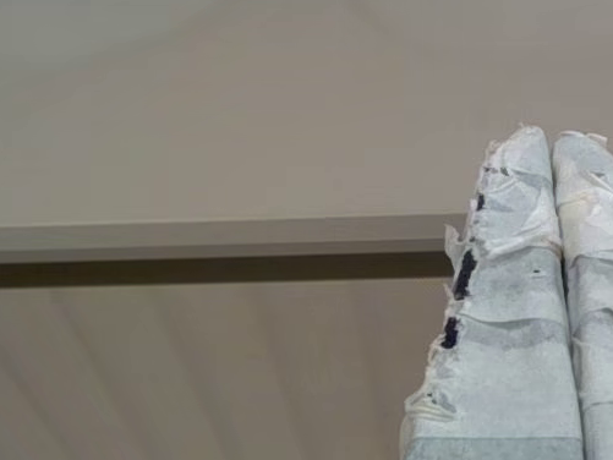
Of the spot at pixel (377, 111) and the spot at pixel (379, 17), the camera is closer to the spot at pixel (377, 111).
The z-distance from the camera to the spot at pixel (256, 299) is 372 mm.
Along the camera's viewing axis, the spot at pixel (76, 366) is 427 mm out.
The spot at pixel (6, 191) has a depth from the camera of 379 mm.
